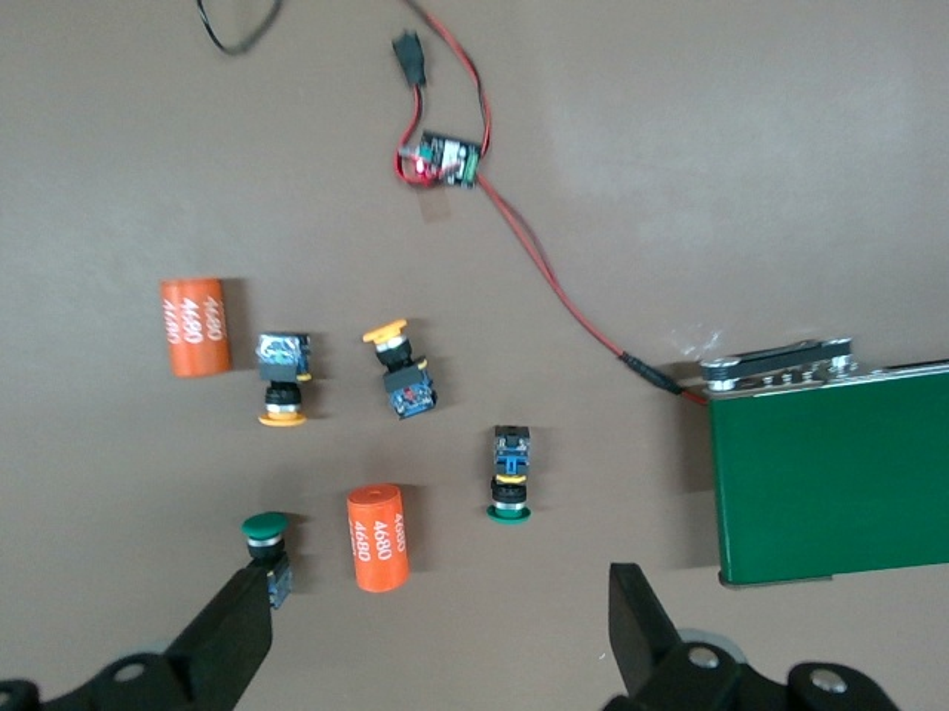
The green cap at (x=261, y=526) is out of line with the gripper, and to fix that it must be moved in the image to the right.
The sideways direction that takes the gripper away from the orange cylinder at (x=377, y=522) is right.
